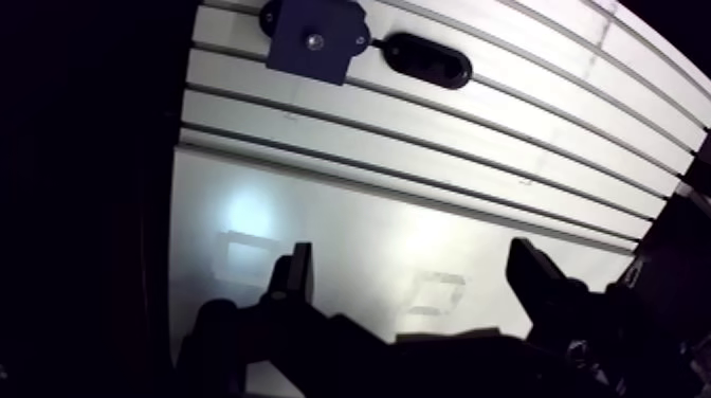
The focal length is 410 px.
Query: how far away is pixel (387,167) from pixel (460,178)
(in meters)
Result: 0.101 meters
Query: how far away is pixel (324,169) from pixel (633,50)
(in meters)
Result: 0.453 meters
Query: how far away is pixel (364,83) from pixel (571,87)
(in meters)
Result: 0.271 meters
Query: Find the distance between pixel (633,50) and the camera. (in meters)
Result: 0.411 meters
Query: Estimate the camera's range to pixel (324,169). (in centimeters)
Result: 50.4 centimeters
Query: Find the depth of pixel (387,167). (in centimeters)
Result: 50.6 centimeters
